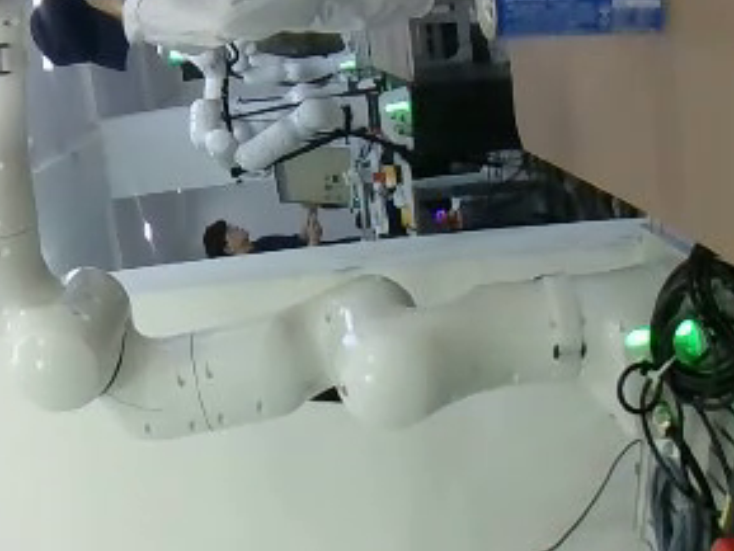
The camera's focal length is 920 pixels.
- the surface at (532, 316) depth estimate: 94cm
- the surface at (138, 186) depth value: 515cm
- spatial distance the surface at (486, 171) to the surface at (532, 316): 279cm
